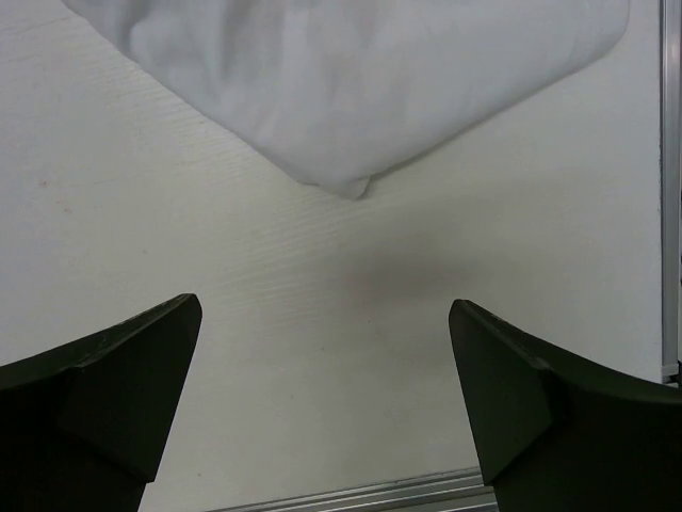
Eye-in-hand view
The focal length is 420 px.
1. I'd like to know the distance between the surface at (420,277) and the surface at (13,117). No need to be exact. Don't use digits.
eleven inches
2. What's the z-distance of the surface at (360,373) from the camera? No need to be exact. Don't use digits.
thirteen inches
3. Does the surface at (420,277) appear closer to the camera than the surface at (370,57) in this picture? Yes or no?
no
